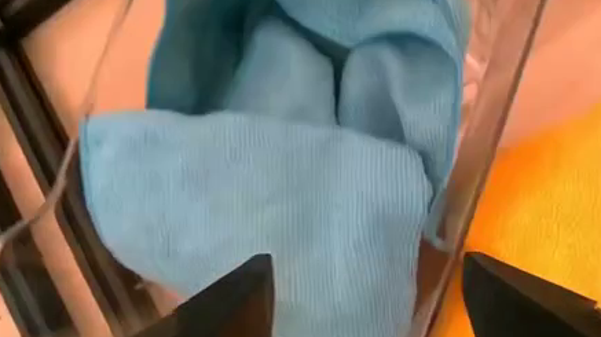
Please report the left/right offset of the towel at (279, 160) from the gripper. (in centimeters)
left 2.9
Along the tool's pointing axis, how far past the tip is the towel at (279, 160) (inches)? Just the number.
3.4
